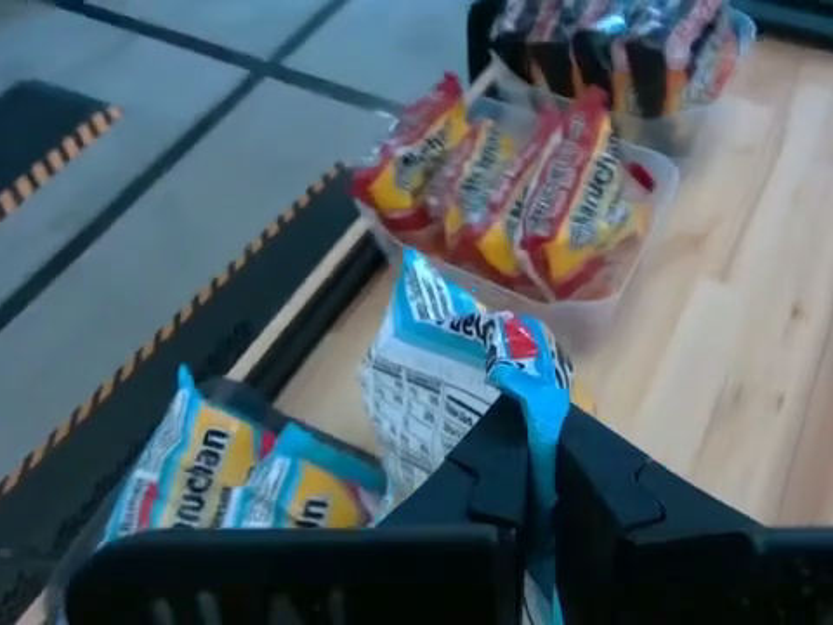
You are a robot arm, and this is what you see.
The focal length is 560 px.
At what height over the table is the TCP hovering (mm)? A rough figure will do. 262 mm.
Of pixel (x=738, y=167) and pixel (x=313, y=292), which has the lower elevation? Pixel (x=738, y=167).
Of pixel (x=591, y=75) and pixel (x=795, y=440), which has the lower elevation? Pixel (x=795, y=440).
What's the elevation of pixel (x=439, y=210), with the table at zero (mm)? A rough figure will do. 76 mm.
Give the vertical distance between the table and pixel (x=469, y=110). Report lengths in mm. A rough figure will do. 80 mm.
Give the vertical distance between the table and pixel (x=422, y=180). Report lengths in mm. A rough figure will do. 74 mm.
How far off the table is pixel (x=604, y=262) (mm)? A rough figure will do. 72 mm.
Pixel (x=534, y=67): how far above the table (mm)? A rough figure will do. 84 mm.
